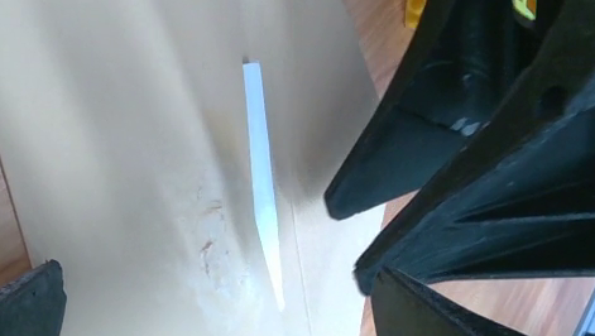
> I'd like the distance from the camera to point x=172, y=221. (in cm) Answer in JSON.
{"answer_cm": 17.7}
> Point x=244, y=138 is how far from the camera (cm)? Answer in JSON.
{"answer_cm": 20.3}
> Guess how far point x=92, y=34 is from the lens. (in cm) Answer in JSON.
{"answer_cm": 15.4}
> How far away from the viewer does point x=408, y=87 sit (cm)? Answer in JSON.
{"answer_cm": 19.6}
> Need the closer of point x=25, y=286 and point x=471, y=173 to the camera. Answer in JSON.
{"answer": "point x=25, y=286"}
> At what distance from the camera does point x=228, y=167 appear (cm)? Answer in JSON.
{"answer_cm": 19.7}
